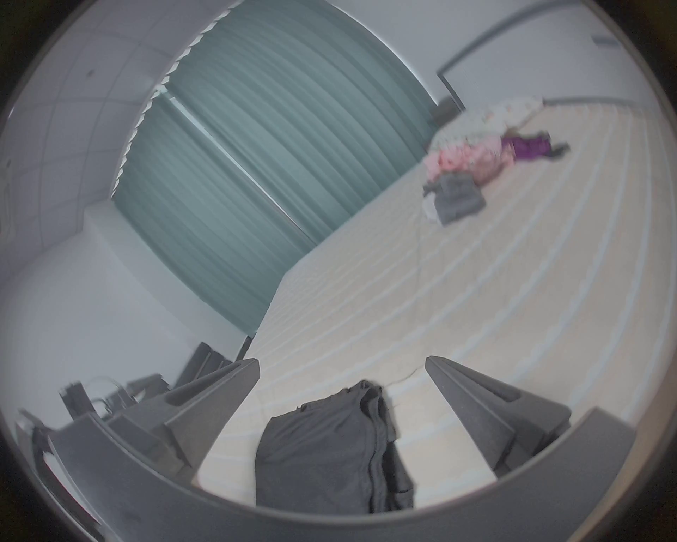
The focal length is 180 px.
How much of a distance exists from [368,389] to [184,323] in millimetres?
2345

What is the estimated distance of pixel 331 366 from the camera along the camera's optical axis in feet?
1.265

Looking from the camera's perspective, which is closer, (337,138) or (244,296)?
(337,138)

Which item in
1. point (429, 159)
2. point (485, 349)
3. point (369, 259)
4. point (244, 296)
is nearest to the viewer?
point (485, 349)

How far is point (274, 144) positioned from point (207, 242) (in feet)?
4.021

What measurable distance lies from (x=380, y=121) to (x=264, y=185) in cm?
111.9

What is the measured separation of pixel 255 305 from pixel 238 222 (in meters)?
1.008

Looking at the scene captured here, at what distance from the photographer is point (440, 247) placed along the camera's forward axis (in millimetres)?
403

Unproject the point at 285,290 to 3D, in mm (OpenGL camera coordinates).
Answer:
(-341, -121, -1145)

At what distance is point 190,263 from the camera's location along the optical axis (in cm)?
180.8

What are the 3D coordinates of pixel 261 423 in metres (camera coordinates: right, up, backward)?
(-0.199, -0.394, -0.368)

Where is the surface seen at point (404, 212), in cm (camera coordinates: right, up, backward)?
(26.7, 23.6, -69.2)

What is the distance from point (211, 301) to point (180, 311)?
0.421 metres

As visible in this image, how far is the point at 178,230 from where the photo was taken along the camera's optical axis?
1610 mm

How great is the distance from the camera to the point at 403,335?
31.6 centimetres

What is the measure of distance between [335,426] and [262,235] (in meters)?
1.710

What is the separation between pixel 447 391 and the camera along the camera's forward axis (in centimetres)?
6.9

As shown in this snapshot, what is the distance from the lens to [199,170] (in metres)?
1.328

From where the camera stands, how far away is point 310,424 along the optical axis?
27.2 centimetres

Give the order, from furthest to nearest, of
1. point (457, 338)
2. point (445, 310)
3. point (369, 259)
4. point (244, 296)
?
point (244, 296) > point (369, 259) > point (445, 310) > point (457, 338)

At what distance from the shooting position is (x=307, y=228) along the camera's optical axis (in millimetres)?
1642

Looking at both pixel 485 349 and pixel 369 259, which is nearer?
pixel 485 349

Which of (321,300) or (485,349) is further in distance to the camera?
(321,300)
